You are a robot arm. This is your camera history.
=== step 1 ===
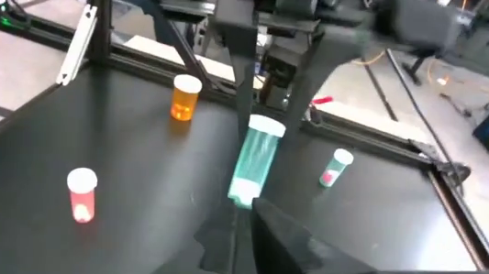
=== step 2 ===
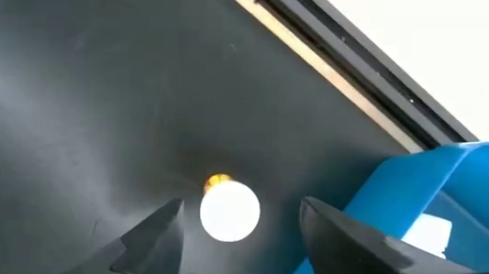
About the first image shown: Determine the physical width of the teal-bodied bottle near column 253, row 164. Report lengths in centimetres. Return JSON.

{"answer_cm": 2.2}

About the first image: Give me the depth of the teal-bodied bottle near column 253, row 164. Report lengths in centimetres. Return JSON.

{"answer_cm": 20.0}

